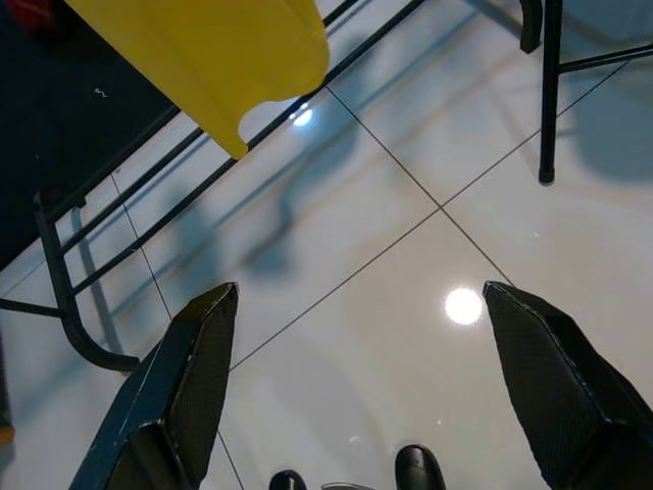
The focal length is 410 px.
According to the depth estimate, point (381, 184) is 827 millimeters from the camera.
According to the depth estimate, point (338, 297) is 784 millimeters from the camera.
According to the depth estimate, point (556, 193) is 697 millimeters from the camera.
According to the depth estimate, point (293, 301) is 813 millimeters from the camera.
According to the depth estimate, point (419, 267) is 749 millimeters from the camera.
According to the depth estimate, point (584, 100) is 722 millimeters from the camera.
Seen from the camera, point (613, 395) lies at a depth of 69 millimeters.
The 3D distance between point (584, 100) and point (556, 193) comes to 181 millimeters.
